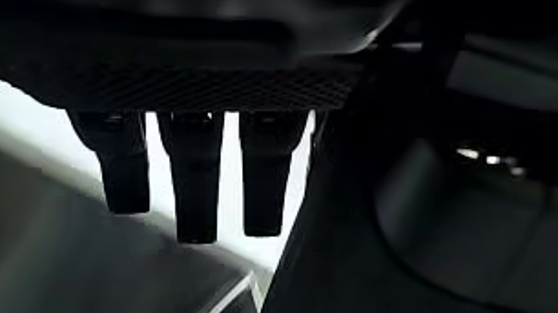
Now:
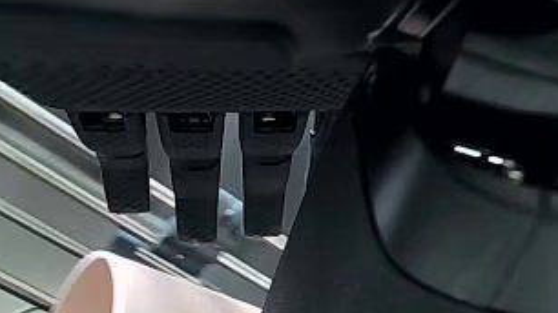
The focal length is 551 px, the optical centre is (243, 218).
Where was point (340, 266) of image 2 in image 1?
on the gripper
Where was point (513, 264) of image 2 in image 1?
on the gripper
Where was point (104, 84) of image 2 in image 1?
on the gripper
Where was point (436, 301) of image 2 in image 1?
on the gripper
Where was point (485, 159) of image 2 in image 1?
on the gripper
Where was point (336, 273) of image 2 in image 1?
on the gripper
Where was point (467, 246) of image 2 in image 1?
on the gripper
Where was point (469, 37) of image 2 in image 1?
on the gripper
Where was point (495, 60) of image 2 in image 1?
on the gripper
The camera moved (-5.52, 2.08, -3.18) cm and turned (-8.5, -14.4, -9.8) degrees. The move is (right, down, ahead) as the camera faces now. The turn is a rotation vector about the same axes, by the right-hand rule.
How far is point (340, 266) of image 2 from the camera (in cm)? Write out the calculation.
Same point in image 1: it moves with the camera, so can't triangulate
Depth by eye ≈ 7.8 cm
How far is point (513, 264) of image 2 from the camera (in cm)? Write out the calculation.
Same point in image 1: it moves with the camera, so can't triangulate
Depth by eye ≈ 6.8 cm
